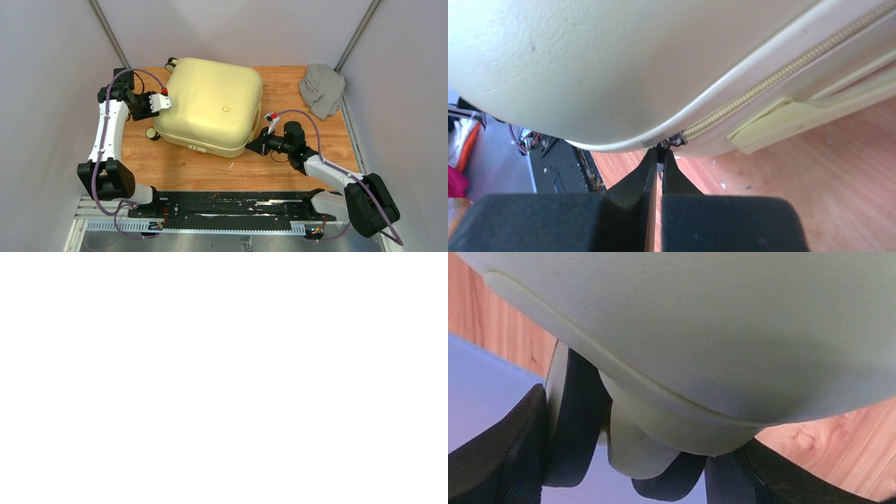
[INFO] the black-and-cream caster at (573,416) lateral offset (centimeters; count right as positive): -1.7
